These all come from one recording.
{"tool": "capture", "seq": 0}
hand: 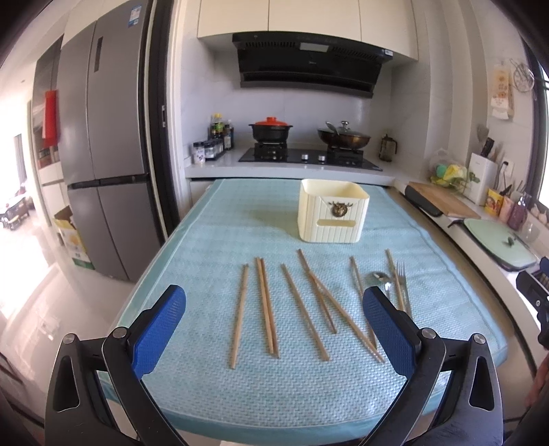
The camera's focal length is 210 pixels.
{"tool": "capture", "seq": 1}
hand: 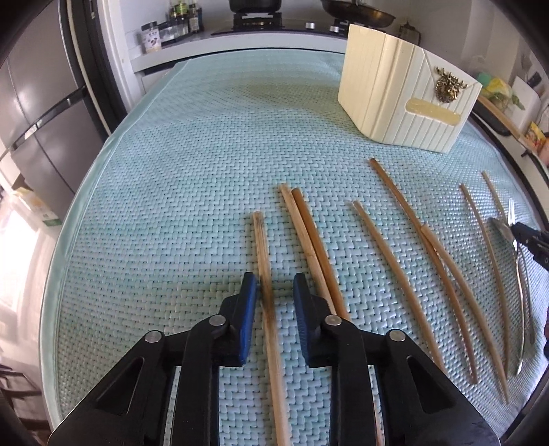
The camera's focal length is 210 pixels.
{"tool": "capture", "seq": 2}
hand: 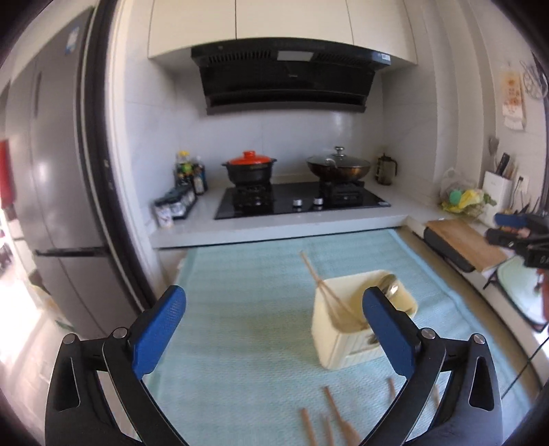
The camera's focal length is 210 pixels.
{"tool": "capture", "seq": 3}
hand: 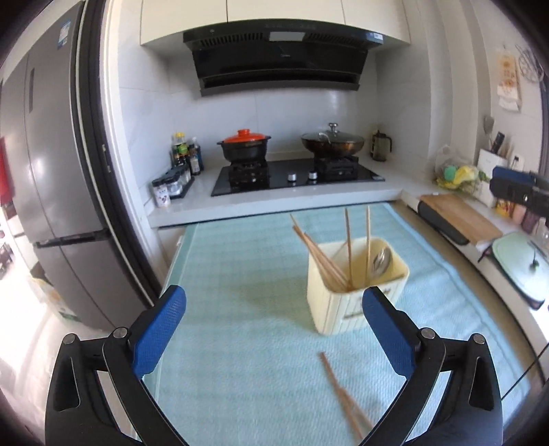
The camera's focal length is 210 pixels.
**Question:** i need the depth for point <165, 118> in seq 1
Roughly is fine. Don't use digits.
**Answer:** twenty-three centimetres

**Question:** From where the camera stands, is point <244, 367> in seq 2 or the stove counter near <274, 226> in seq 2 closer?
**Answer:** point <244, 367> in seq 2

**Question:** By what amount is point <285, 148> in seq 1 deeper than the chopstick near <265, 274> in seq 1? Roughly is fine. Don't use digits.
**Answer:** seven centimetres

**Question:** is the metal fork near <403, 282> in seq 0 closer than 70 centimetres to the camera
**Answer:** yes

